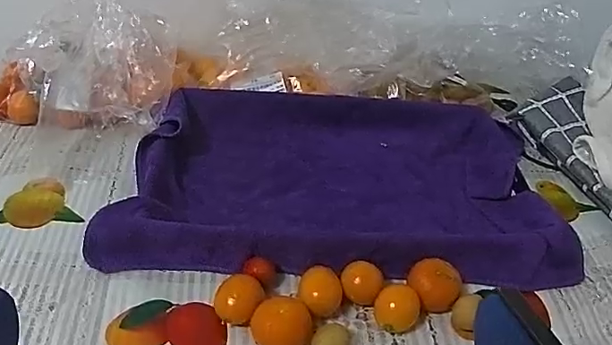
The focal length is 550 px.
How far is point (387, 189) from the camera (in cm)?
48.6
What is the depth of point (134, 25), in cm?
56.9
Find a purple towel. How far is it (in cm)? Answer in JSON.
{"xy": [298, 180], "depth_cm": 49.2}
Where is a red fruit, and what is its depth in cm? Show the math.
Location: (193, 325)
Endpoints: (165, 332), (226, 332)
Apparent size = 226 − 165 = 61 px
Physical size ≈ 4.1 cm
Distance from the camera = focal length × physical size ÷ apparent size = 550 × 4.1 ÷ 61 = 37.0 cm
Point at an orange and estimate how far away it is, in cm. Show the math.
Location: (283, 325)
Endpoints: (250, 325), (313, 325)
Apparent size = 313 − 250 = 63 px
Physical size ≈ 4.1 cm
Distance from the camera = focal length × physical size ÷ apparent size = 550 × 4.1 ÷ 63 = 35.8 cm
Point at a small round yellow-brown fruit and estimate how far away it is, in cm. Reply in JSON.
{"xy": [333, 338], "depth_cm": 33.4}
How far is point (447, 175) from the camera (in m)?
0.501
